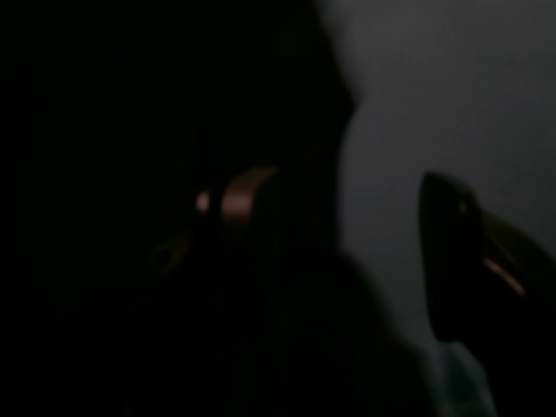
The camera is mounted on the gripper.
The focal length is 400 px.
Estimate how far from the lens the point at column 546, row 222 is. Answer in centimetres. 14.5 centimetres
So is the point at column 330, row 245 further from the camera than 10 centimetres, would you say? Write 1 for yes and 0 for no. 1
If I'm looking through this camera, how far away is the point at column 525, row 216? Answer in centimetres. 14.9 centimetres
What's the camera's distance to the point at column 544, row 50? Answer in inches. 6.4 inches
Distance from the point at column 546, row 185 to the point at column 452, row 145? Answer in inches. 1.7 inches
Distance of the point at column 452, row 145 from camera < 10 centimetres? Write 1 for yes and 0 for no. 0
